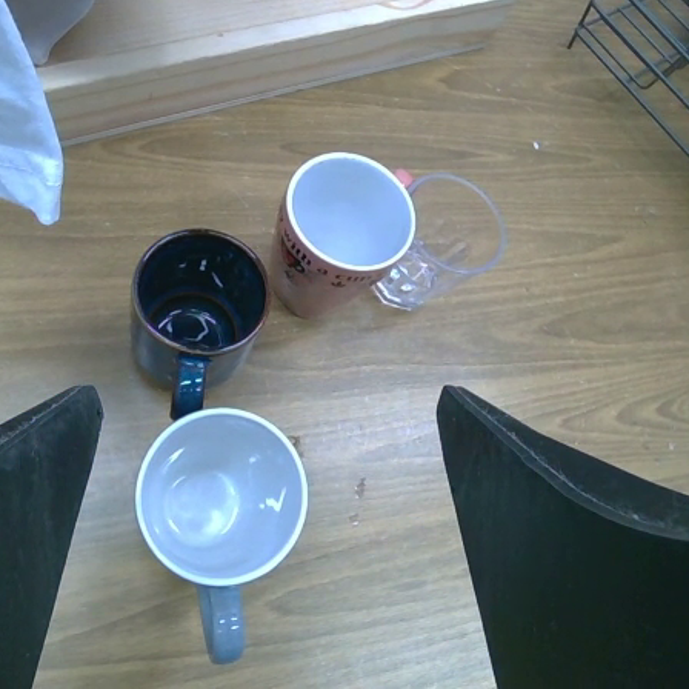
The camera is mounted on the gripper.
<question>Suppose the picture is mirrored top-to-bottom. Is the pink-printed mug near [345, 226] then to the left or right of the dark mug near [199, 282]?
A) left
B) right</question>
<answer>B) right</answer>
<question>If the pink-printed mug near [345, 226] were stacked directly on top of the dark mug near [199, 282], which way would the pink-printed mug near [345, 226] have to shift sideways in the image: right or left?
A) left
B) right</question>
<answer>A) left</answer>
